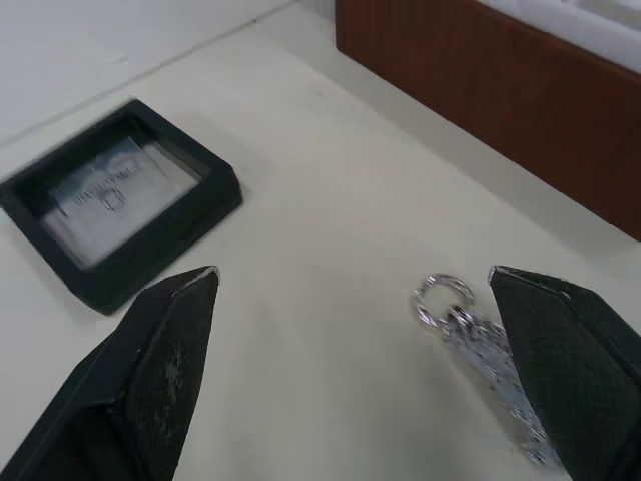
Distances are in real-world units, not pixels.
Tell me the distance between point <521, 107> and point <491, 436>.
~113 millimetres

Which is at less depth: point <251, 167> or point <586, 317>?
point <586, 317>

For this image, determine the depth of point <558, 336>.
~73 millimetres

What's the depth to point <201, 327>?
~87 millimetres

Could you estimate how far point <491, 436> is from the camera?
~112 millimetres

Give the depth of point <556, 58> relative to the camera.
~125 millimetres

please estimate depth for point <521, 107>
~145 millimetres

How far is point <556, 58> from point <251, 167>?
~123 millimetres

